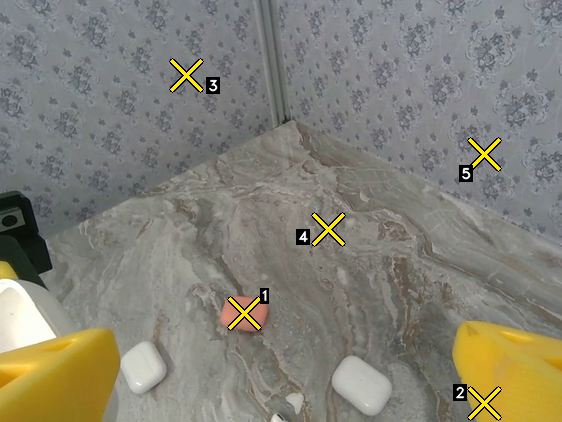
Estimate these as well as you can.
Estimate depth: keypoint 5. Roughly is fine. 53 centimetres
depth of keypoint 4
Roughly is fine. 56 centimetres
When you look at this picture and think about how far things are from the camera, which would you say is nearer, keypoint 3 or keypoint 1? Keypoint 1
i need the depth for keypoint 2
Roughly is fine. 8 centimetres
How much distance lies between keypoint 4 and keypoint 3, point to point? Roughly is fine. 46 centimetres
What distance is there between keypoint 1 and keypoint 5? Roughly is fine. 43 centimetres
